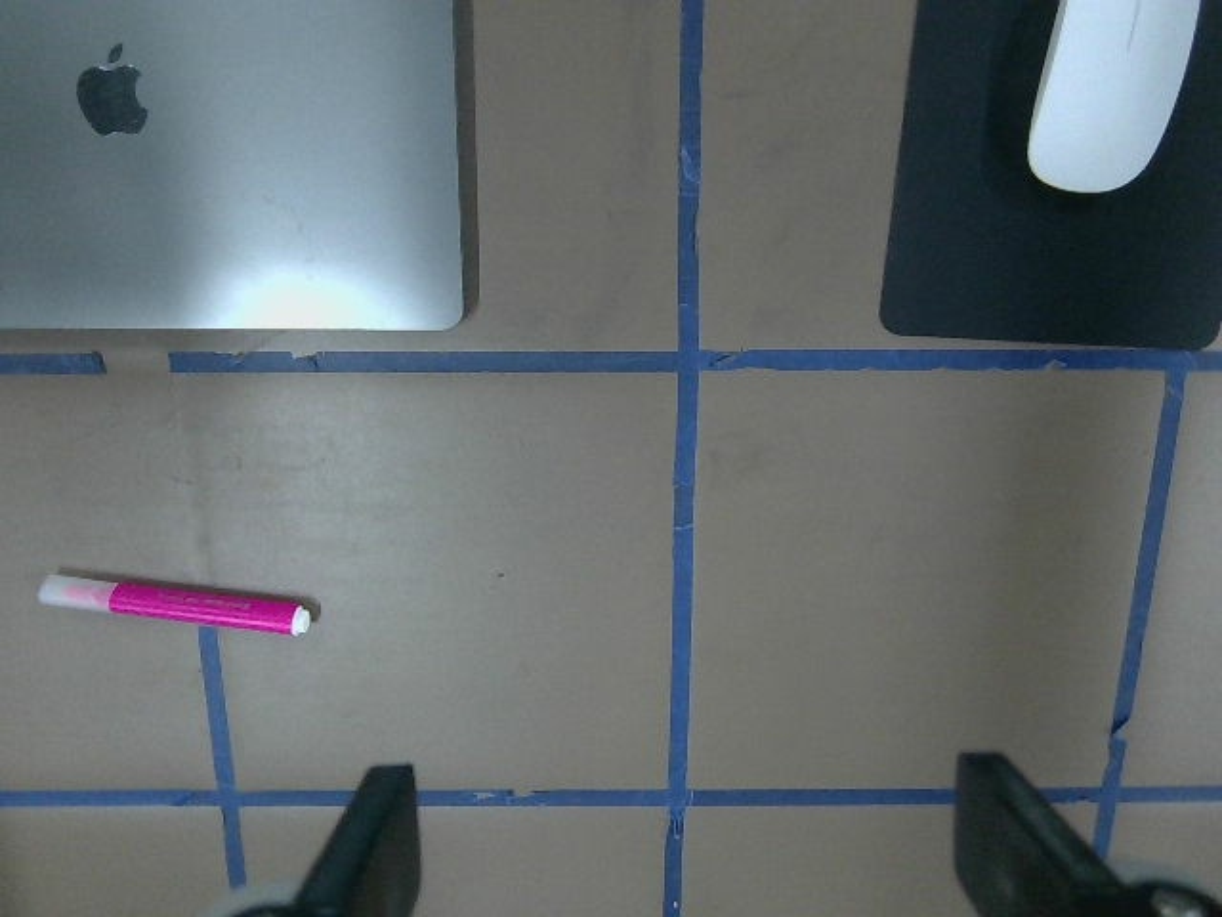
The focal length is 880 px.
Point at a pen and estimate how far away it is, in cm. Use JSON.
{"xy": [174, 602], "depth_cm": 44.5}
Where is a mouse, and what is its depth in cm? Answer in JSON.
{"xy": [1116, 98], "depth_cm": 38.6}
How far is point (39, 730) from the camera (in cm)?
47.0
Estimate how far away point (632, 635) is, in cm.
46.2
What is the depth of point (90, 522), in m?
0.443
